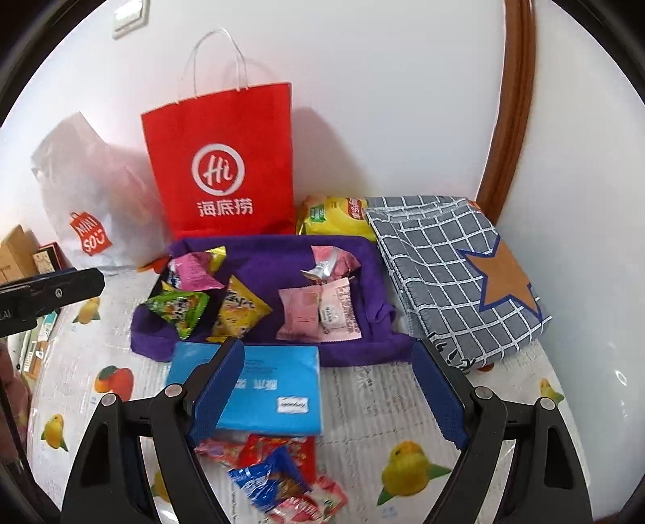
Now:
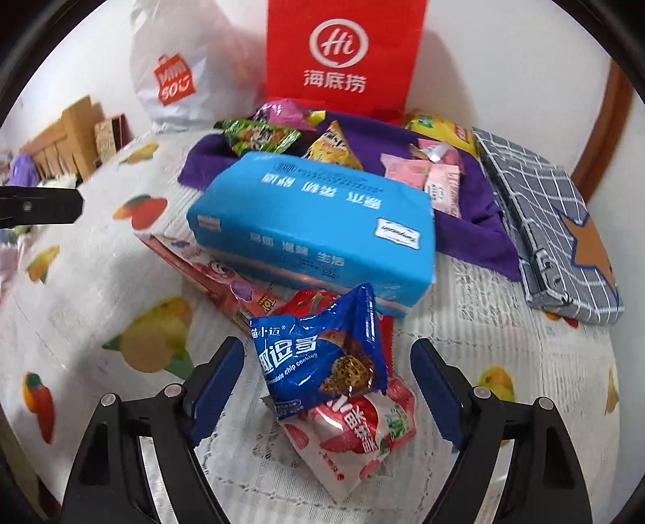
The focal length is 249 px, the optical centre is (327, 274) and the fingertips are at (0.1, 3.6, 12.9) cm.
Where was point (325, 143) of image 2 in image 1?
[230, 307]
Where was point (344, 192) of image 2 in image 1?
[251, 381]
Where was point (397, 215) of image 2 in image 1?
[290, 388]
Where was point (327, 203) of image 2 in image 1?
[242, 395]
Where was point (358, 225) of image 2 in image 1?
[265, 407]
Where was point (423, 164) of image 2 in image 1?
[315, 290]
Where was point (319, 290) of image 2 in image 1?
[261, 437]
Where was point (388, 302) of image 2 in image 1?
[304, 435]
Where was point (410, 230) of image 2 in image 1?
[300, 398]
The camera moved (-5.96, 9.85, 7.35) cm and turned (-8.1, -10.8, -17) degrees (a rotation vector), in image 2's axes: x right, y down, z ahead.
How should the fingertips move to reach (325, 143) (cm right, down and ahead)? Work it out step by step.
In image 1: (230, 307)
Lens distortion: too large to triangulate
Depth ≈ 21.8 cm
Right of the camera ≈ -0.2 cm
Down from the camera ≈ -12.8 cm
From the fingertips = (right, down, depth) - fingertips = (-0.2, -12.8, 21.8) - (0.1, 3.6, 12.9) = (-0.3, -16.4, 8.9) cm
Between the fingers? no
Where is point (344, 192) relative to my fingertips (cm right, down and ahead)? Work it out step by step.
In image 1: (251, 381)
Lens distortion: too large to triangulate
Depth ≈ 14.9 cm
Right of the camera ≈ 1.0 cm
Down from the camera ≈ -5.1 cm
From the fingertips = (right, down, depth) - fingertips = (1.0, -5.1, 14.9) - (0.1, 3.6, 12.9) = (0.9, -8.7, 2.0) cm
Between the fingers? no
